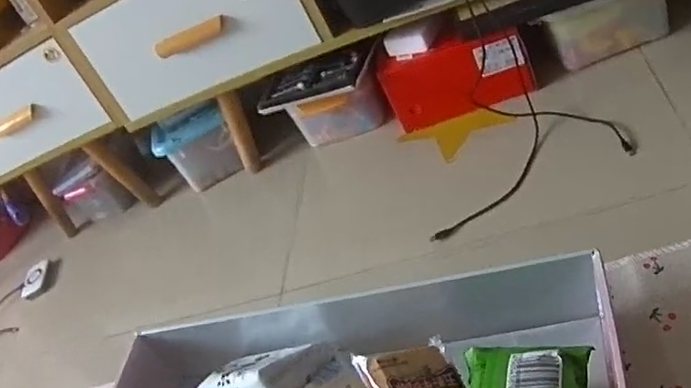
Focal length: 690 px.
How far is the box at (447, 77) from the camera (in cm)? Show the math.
Physical size ≈ 21.9 cm
Opposite edges: (387, 98), (524, 52)
Size in the image = √((524 - 387)² + (98 - 52)²) = 145 px
Distance = focal length × physical size / size in the image = 690 × 21.9 / 145 = 104.2 cm
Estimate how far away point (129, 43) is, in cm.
99.0
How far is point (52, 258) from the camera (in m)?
1.302
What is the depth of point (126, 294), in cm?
110.7
